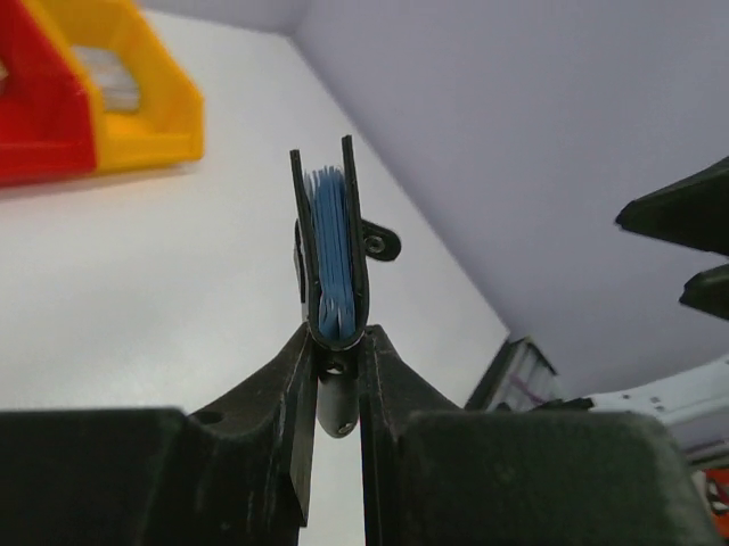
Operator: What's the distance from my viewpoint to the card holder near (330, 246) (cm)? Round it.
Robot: 13 centimetres.
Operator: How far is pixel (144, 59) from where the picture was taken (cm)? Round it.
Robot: 47 centimetres.
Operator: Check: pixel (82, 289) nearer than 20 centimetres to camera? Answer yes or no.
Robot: No.
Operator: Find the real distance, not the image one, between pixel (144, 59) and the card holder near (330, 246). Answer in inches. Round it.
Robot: 19 inches.
